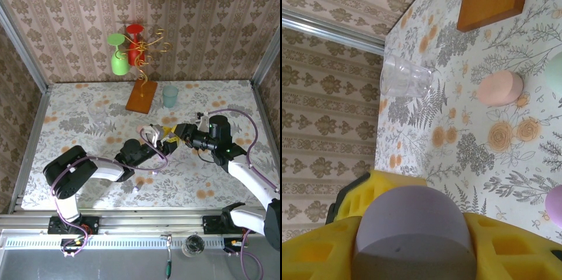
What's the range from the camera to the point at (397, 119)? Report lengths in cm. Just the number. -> 62.1
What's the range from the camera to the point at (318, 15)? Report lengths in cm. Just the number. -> 70.9
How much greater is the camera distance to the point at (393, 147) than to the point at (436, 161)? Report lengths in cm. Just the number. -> 18.6
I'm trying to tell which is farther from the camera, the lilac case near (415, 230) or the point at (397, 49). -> point at (397, 49)
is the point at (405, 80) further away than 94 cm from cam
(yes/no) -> no
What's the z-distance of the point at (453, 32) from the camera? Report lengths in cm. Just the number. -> 43.5
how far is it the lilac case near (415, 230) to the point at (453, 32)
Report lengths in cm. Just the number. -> 44.1
